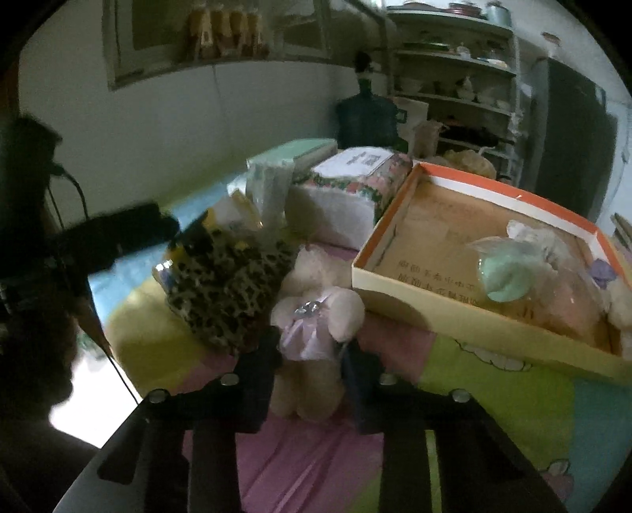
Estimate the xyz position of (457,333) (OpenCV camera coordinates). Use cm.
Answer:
(8.6, 3.8, 12.1)

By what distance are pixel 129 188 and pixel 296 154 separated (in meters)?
0.358

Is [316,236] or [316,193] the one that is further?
[316,236]

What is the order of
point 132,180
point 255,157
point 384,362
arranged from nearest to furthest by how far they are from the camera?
point 384,362, point 255,157, point 132,180

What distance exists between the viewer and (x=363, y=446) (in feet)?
0.308

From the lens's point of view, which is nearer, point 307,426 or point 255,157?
point 307,426

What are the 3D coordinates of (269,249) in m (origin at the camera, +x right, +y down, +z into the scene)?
(-0.033, -0.016, 0.192)

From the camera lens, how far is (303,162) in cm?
21.9

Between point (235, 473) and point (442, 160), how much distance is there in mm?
1352

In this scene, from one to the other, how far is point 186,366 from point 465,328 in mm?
175

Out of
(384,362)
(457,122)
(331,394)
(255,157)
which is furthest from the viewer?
(457,122)

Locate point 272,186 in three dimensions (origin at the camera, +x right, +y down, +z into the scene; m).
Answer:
(-0.030, -0.066, 0.181)

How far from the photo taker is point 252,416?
0.212 feet

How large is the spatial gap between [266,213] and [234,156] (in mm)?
449

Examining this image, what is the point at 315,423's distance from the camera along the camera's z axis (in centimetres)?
10.6

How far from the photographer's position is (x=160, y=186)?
16.10 inches

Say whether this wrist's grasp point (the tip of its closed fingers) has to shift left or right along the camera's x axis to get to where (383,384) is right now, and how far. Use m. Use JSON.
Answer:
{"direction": "right", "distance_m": 0.024}

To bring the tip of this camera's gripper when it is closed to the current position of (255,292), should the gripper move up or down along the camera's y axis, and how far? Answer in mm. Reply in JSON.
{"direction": "up", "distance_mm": 22}

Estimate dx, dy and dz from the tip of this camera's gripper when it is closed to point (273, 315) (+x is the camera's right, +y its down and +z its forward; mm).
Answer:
(-22, -11, 2)

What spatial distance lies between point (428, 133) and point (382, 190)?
129.5cm

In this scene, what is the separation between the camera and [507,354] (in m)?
0.106

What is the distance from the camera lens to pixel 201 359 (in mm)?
141

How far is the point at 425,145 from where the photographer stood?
115.1cm

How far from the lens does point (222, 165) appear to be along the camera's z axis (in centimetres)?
49.3

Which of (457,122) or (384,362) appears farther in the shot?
(457,122)

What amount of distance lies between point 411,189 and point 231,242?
20.4 cm

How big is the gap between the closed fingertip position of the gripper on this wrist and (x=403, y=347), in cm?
5.4
